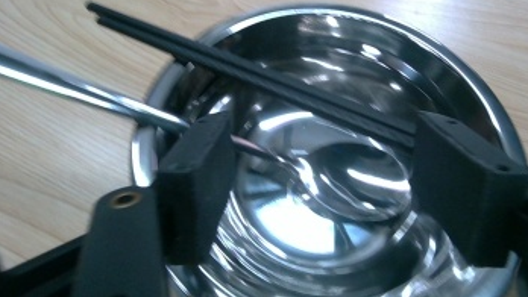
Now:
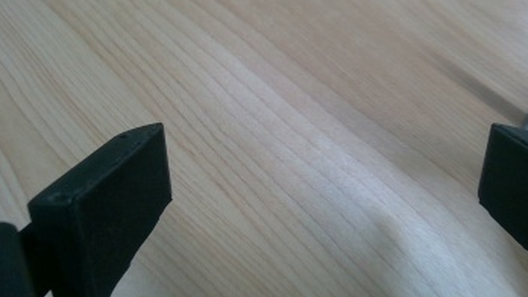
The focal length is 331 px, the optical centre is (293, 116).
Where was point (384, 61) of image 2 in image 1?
[26, 109]
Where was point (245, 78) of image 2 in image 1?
out of view
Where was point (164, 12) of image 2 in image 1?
out of view
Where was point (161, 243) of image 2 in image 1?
out of view
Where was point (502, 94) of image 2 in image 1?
hidden
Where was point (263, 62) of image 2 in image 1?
out of view
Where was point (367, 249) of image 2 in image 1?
out of view
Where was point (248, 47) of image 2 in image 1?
out of view
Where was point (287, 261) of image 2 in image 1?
out of view
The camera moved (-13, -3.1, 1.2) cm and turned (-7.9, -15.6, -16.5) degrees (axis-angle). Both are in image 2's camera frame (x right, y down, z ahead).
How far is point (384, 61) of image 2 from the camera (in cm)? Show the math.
In image 1: (26, 109)
Lens distortion: small
Corrected for the turn = (26, 109) rotated by (7.9, 15.6, 16.5) degrees = (162, 13)
Parallax in x = 162 − 384 = -222 px
Pixels from centre = 162 − 293 = -131 px
Depth = (focal length × move right − pixels from centre × move ahead) ÷ parallax = (331 × (-13) − (-131) × 1.2) ÷ (-222) = (-4303 − (-157.2)) ÷ (-222) = -4145.8 ÷ (-222) = 18.7 cm
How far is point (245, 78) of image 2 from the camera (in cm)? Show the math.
In image 1: out of view, so can't triangulate
Estimated depth ≈ 18.1 cm
